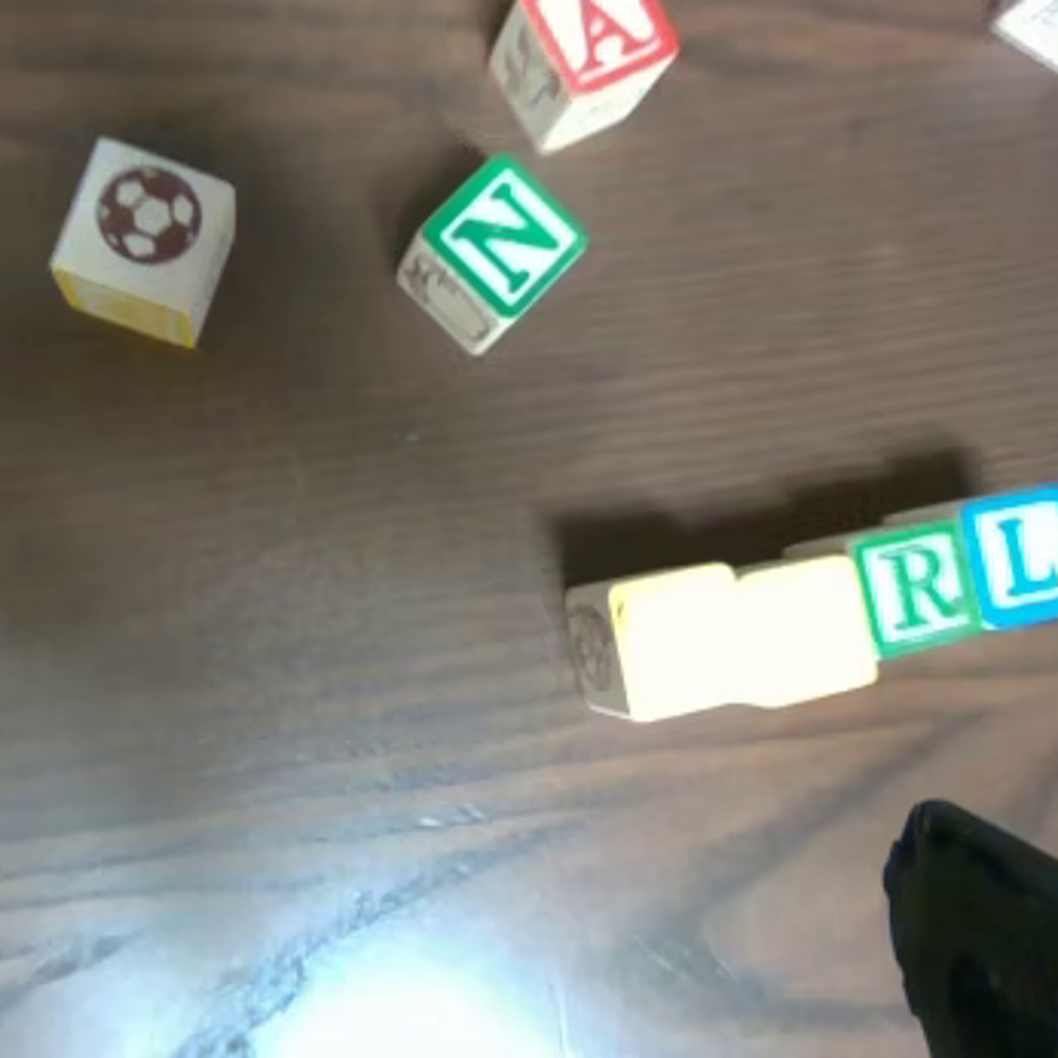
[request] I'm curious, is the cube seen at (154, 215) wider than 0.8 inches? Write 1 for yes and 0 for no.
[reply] 1
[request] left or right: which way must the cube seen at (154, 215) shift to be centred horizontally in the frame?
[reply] Right.
